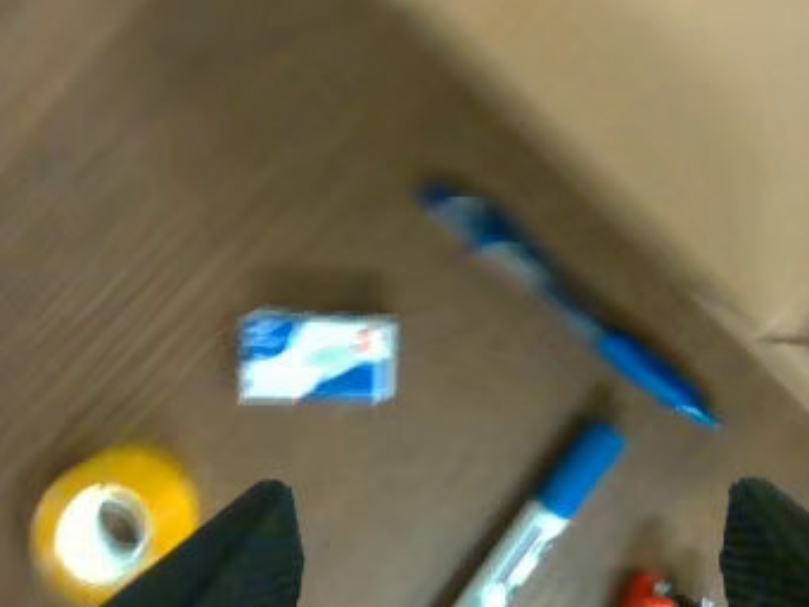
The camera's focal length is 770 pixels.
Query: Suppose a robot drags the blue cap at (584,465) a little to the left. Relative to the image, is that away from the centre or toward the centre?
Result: toward the centre
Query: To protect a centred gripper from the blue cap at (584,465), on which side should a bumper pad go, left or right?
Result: right
